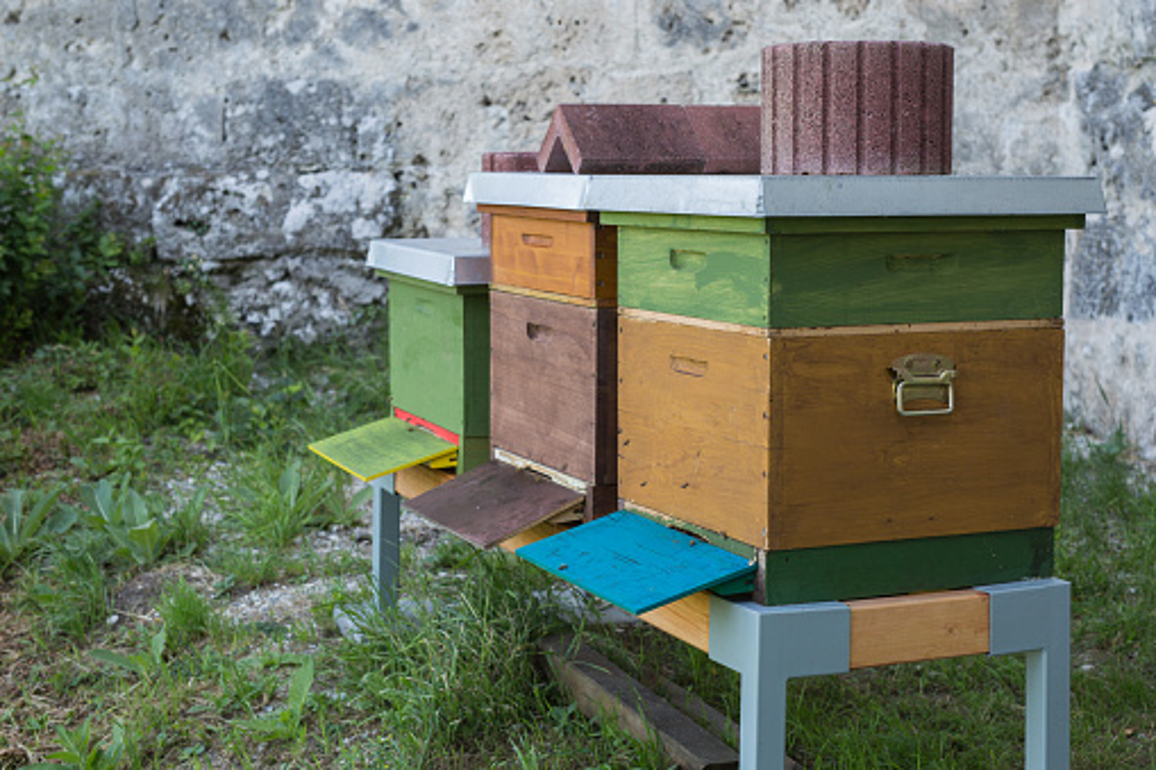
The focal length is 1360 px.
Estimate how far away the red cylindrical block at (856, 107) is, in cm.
223.6
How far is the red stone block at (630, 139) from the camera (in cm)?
262.6
